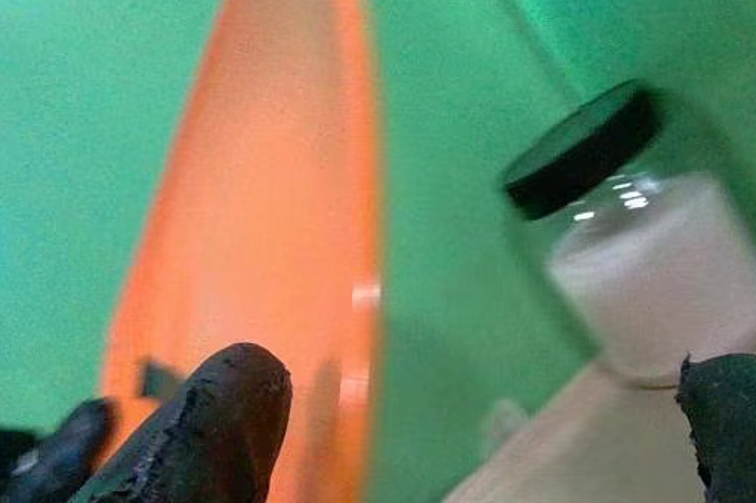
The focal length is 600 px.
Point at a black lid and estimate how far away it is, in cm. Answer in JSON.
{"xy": [583, 151], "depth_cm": 31.3}
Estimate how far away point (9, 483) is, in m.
0.27
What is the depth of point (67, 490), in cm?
25.8
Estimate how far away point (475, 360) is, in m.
0.43
